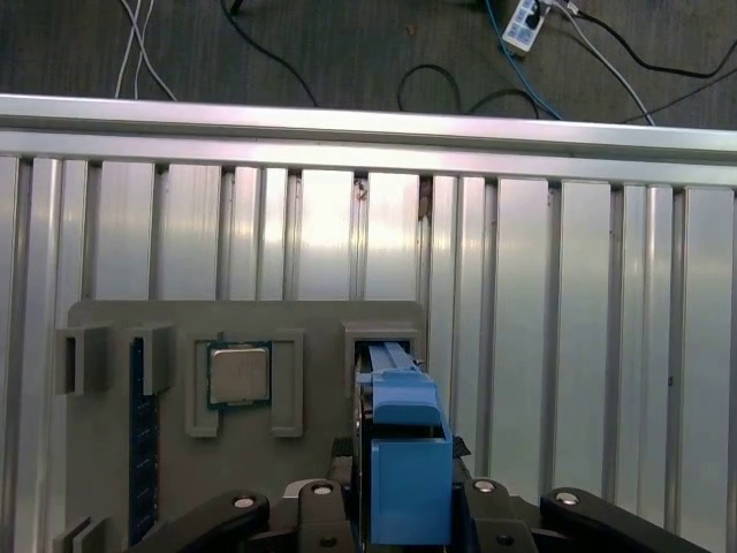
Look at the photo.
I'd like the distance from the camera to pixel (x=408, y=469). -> 11.8 cm.
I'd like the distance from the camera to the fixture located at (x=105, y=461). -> 25.8 cm.
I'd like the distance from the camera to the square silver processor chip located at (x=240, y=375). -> 25.3 cm.
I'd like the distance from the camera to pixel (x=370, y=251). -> 27.7 cm.
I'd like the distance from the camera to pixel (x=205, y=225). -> 27.4 cm.
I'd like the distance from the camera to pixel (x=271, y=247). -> 27.5 cm.
